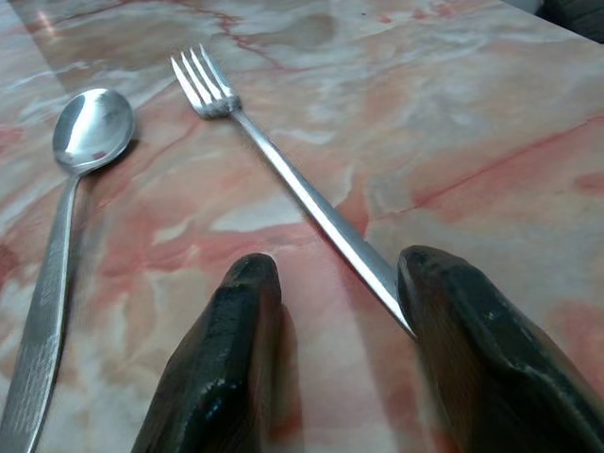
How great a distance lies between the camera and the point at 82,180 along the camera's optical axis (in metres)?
0.179

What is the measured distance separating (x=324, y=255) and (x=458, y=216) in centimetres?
4.7

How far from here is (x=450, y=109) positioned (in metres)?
0.174

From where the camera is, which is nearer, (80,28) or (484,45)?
(484,45)

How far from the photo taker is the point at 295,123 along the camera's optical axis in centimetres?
18.6

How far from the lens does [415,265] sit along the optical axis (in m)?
0.098

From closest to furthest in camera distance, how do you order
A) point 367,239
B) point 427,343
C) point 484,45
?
point 427,343 < point 367,239 < point 484,45

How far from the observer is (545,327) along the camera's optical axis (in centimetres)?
9.7

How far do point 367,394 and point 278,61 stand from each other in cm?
21.3

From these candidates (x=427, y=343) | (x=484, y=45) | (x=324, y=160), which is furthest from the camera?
(x=484, y=45)

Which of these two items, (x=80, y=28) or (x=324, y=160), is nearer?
(x=324, y=160)

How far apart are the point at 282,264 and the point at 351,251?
0.023 m

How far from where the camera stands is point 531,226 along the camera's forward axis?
0.120m

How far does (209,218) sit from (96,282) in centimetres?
4.4

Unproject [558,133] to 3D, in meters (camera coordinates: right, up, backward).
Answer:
(0.102, 0.036, -0.150)

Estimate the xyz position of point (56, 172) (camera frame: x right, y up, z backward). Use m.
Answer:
(-0.122, 0.026, -0.189)

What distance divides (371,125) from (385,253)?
0.076 metres

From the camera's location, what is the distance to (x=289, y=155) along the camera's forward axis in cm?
16.7

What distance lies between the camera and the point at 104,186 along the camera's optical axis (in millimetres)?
172

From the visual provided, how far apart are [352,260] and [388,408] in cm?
4.4

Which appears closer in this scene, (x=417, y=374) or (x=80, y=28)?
(x=417, y=374)

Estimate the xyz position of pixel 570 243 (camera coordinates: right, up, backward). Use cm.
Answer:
(8.1, -0.6, -11.4)

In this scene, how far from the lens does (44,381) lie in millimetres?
107
